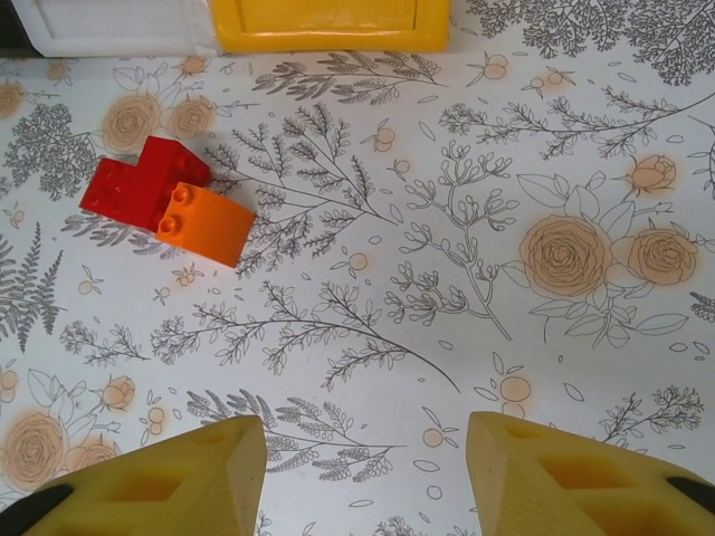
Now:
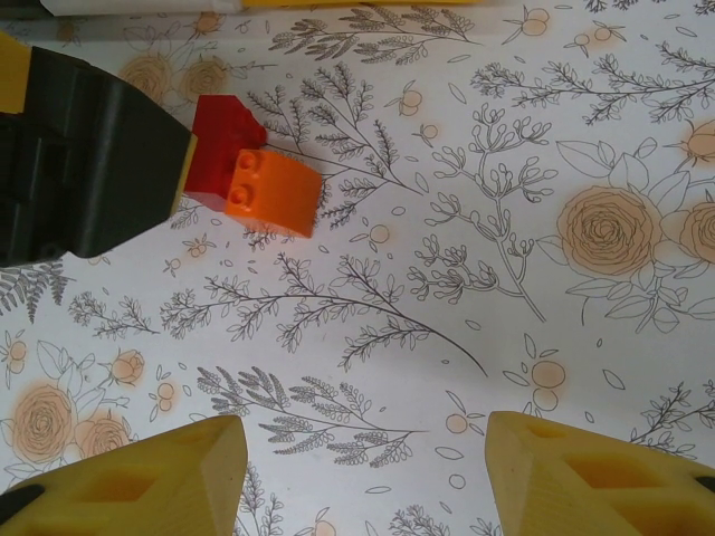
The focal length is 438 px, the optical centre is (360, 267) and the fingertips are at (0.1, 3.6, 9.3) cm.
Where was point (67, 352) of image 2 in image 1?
[58, 380]
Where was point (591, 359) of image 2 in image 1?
[553, 373]
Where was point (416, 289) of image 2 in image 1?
[392, 313]
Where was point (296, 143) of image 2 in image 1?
[279, 177]
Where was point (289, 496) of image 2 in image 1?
[277, 513]
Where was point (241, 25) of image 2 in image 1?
[226, 66]
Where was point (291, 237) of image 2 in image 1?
[274, 265]
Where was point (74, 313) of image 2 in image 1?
[65, 341]
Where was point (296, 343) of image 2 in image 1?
[281, 366]
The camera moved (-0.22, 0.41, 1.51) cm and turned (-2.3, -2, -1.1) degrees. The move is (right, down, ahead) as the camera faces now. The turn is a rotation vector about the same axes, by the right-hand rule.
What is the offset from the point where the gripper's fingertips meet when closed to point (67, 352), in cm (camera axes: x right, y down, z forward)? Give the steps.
In image 1: (58, 380)
Lens distortion: small
Without the rotation = (58, 380) rotated by (2.3, 2, 1.1) degrees = (81, 354)
Disparity in x = 81 − 67 = 14 px
Pixels from centre = 81 − 360 = -279 px
Depth = (focal length × move right − pixels from centre × move ahead) / disparity = (438 × (-0.22) − (-279) × 1.51) / 14 = (-96.36 − (-421.29)) / 14 = 324.93 / 14 = 23.2 cm
Right of the camera ≈ -15.8 cm
Down from the camera ≈ 4.6 cm
Offset = (right, down, depth) − fingertips = (-15.8, 4.6, 23.2) − (0.1, 3.6, 9.3) = (-15.9, 1.0, 13.9) cm
Is that point where the fingertips would close? no
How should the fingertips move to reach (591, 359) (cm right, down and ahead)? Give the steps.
In image 1: (553, 373)
Lens distortion: small
Without the rotation = (553, 373) rotated by (2.3, 2, 1.1) degrees = (568, 360)
Disparity in x = 568 − 591 = -23 px
Pixels from centre = 568 − 360 = 208 px
Depth = (focal length × move right − pixels from centre × move ahead) / disparity = (438 × (-0.22) − 208 × 1.51) / (-23) = (-96.36 − 314.08) / (-23) = -410.44 / (-23) = 17.8 cm
Right of the camera = (x − centre x) × depth / focal length = (591 − 360) × 17.8 / 438 = 9.4 cm
Down from the camera = (y − centre y) × depth / focal length = (359 − 267) × 17.8 / 438 = 3.7 cm
Offset = (right, down, depth) − fingertips = (9.4, 3.7, 17.8) − (0.1, 3.6, 9.3) = (9.3, 0.1, 8.5) cm
Is that point where the fingertips would close? no
